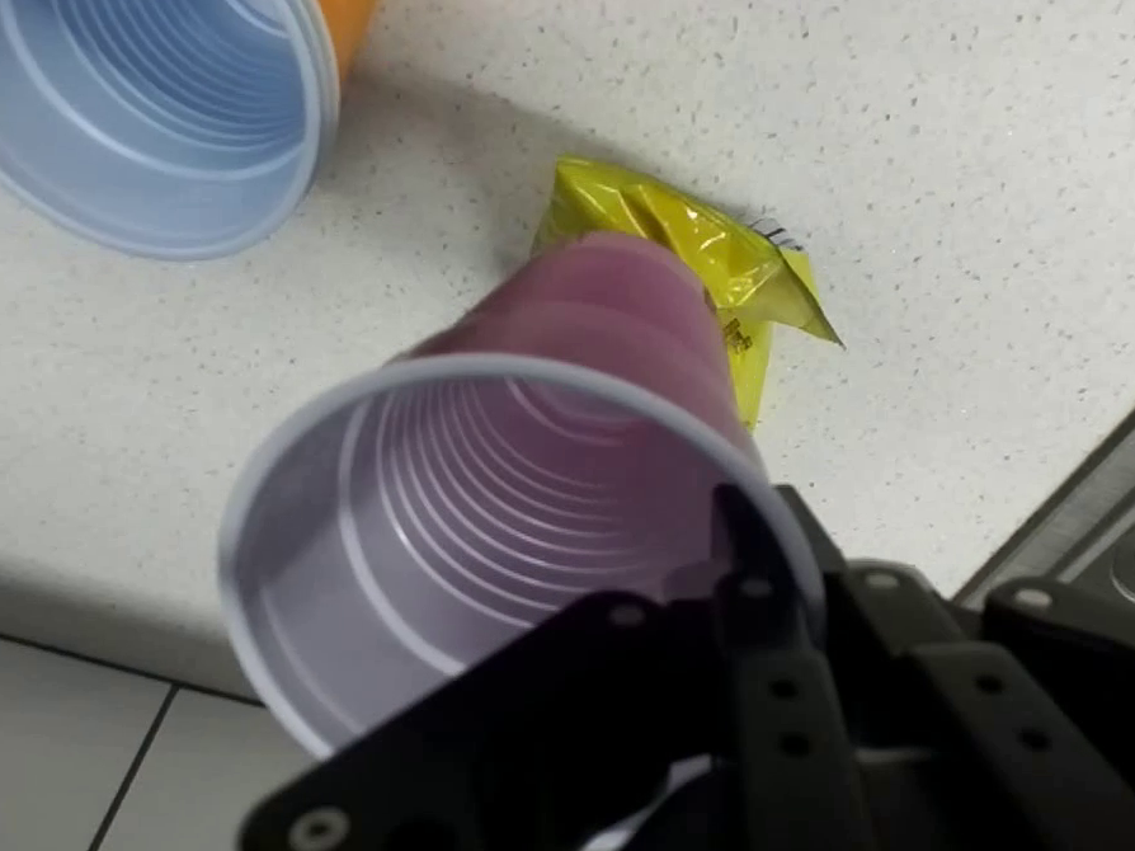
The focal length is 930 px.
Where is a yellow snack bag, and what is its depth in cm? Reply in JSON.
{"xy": [745, 258], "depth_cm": 31.7}
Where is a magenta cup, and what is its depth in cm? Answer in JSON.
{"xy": [486, 484], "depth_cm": 21.3}
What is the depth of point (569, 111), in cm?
32.6
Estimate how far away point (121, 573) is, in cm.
53.2
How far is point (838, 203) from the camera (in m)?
0.336
